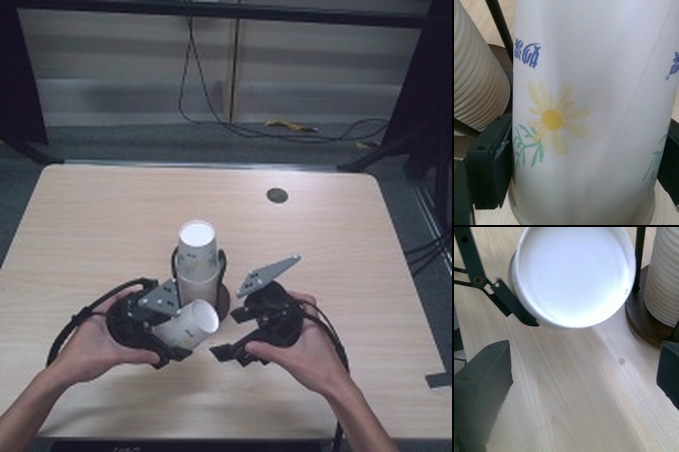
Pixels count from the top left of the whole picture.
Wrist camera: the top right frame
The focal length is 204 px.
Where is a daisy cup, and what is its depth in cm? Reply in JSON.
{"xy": [587, 107], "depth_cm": 4.7}
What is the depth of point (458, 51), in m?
0.100
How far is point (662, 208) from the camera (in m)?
0.152
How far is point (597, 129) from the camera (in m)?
0.049
